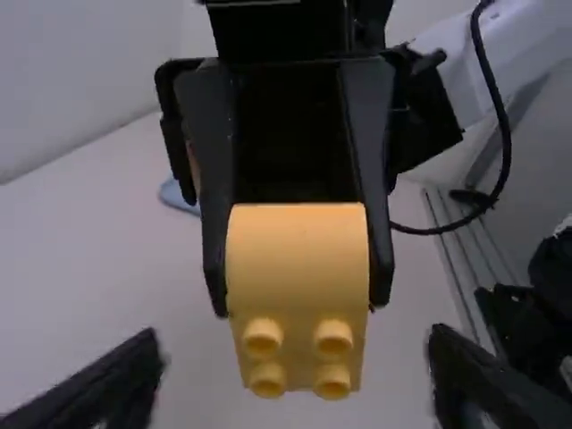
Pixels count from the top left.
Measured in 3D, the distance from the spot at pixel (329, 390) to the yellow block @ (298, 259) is 0.033 m.
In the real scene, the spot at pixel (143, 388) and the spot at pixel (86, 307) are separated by 0.332 m, point to point.
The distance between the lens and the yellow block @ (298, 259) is 0.072 m.
